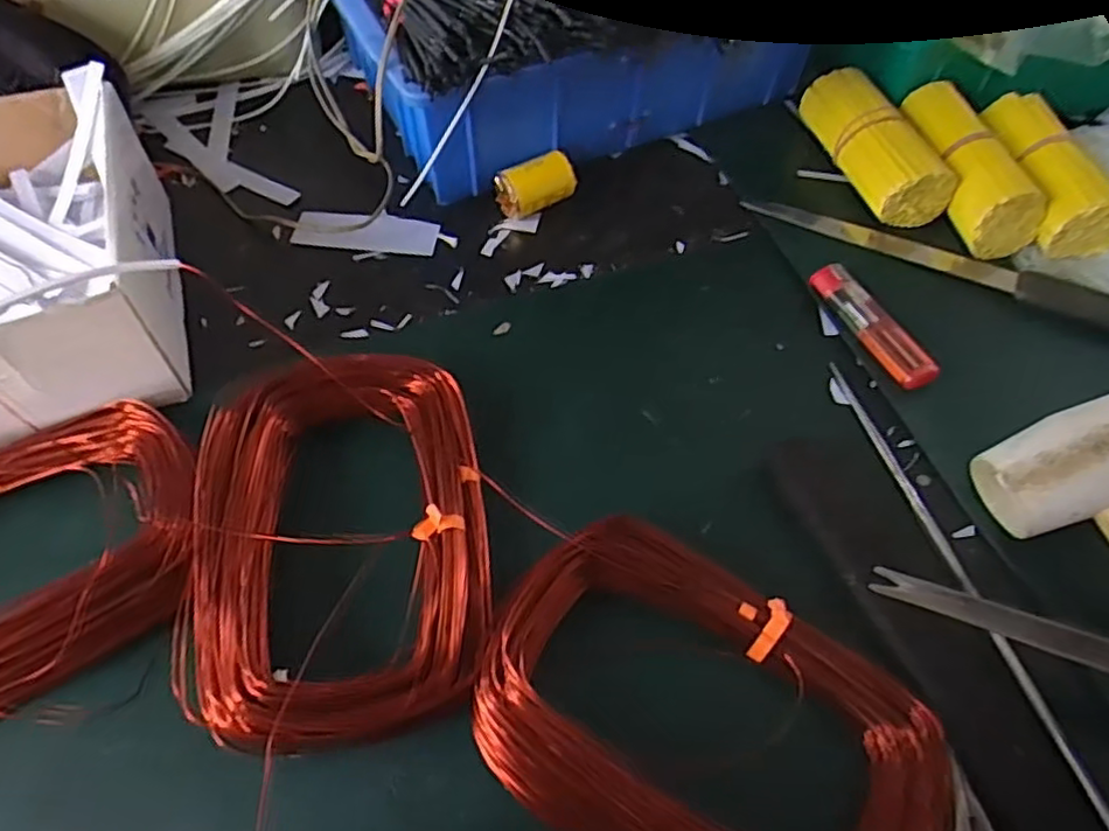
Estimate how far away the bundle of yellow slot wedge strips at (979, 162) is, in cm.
45.3
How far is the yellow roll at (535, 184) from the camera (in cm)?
45.8
